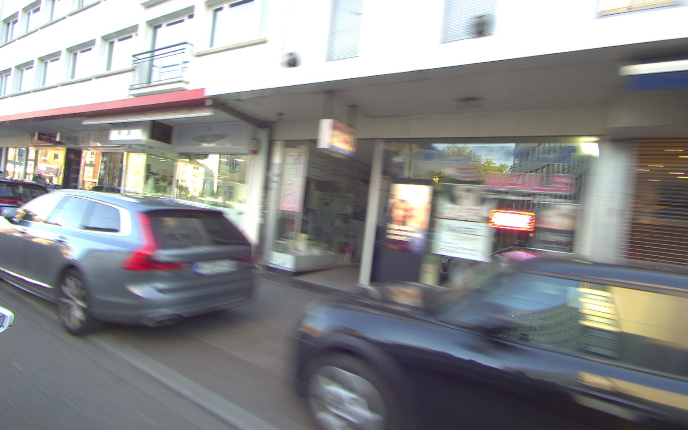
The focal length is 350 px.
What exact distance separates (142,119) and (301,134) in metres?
4.15

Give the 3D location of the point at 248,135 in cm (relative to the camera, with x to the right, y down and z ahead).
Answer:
(-232, -205, 847)

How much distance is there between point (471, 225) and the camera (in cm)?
592

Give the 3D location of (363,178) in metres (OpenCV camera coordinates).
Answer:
(0.58, -1.42, 11.31)

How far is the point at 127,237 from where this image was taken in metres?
3.52

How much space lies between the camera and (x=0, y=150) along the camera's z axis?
19.8 meters

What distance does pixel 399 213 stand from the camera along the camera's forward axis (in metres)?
6.65

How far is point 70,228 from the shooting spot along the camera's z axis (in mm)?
3984

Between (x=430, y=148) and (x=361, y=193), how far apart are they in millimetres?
3933

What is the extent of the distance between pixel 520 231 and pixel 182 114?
7179mm

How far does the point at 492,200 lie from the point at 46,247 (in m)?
6.00

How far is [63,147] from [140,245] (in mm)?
14702

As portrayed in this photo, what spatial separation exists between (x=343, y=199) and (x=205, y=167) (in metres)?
5.36

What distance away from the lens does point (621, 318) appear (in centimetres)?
272

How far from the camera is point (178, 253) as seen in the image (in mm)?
3483

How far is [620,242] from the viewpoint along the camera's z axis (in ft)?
15.7

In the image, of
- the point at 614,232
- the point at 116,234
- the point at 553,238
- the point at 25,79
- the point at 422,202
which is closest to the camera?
the point at 116,234

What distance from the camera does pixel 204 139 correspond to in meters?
9.27

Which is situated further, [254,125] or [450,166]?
[254,125]

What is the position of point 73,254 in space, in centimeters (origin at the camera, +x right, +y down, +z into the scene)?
(-282, 30, 366)

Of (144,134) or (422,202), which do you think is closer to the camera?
(422,202)

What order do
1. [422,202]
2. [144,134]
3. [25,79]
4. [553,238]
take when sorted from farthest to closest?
[25,79] → [144,134] → [422,202] → [553,238]

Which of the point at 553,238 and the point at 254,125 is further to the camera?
the point at 254,125
